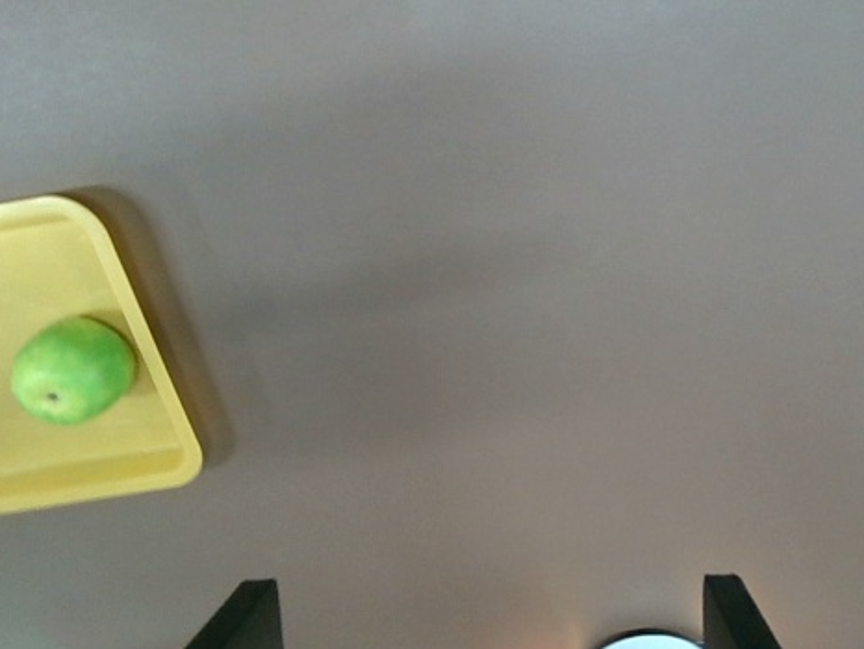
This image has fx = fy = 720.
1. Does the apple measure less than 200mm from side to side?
Yes.
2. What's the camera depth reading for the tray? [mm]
Approximately 647mm.
